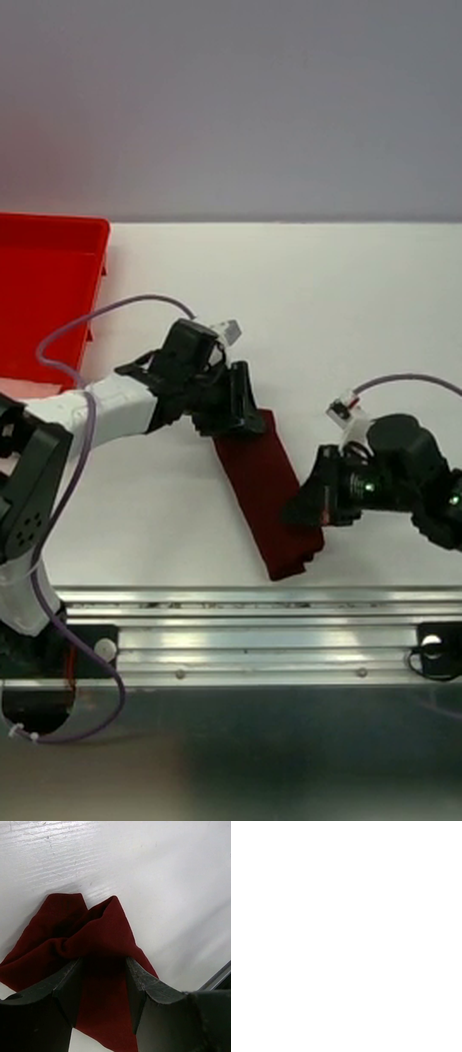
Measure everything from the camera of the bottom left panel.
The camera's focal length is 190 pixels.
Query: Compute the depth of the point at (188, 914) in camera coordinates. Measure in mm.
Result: 272mm.
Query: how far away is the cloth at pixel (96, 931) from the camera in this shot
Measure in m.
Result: 0.136m.
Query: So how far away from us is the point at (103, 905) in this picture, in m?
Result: 0.157m.
